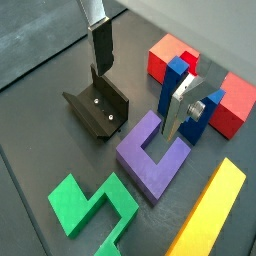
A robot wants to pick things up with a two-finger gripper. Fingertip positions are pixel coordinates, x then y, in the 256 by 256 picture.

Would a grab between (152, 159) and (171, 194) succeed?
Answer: Yes

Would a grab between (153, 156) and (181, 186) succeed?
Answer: Yes

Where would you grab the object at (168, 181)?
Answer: [[125, 127], [155, 156]]

